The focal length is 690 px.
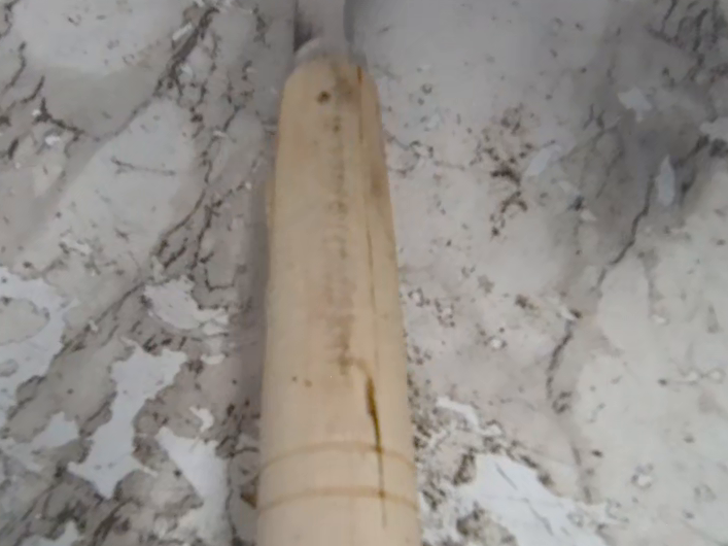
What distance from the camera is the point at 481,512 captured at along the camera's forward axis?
11.3 centimetres

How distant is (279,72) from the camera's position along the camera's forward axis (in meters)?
0.165

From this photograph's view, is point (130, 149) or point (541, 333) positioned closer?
point (541, 333)

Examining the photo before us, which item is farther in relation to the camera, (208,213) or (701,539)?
(208,213)

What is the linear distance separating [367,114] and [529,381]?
0.056m

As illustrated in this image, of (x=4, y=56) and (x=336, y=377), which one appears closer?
(x=336, y=377)

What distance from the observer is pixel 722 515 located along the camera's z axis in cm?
11.5

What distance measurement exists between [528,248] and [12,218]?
0.347 ft

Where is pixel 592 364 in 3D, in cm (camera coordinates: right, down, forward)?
(4.1, 1.6, 12.8)

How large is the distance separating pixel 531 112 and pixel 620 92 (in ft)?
0.070

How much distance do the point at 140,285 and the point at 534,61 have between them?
4.05 inches

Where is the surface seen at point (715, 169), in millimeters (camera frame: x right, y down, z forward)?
(73, -20, 154)

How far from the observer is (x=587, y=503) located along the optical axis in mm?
115

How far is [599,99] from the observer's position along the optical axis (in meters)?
0.164

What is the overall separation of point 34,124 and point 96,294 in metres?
0.047

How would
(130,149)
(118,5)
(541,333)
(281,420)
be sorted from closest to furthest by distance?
(281,420) < (541,333) < (130,149) < (118,5)

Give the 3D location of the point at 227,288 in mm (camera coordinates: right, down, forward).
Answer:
(-27, 3, 134)

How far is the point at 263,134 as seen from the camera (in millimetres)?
155

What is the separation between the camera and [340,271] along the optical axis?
4.17 inches

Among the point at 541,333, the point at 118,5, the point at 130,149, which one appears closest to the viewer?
the point at 541,333

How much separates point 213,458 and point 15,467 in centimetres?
3.4

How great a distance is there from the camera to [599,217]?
14.6cm

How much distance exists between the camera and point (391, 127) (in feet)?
0.516
